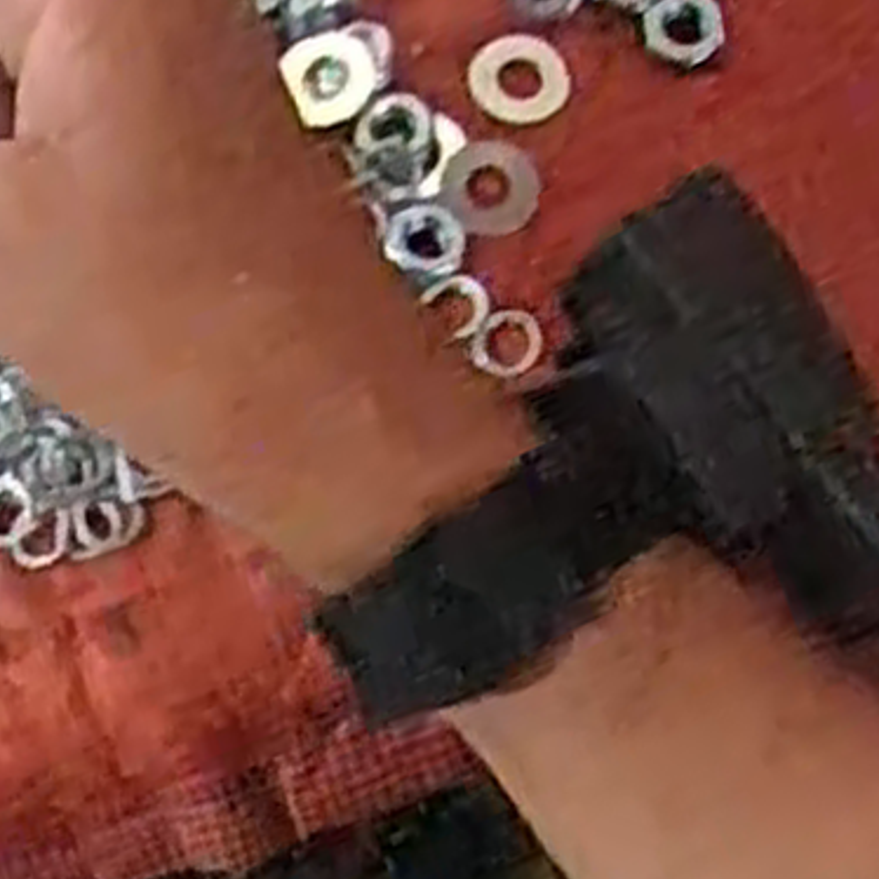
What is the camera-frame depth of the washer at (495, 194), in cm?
39.8
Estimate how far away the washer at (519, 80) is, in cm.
40.9
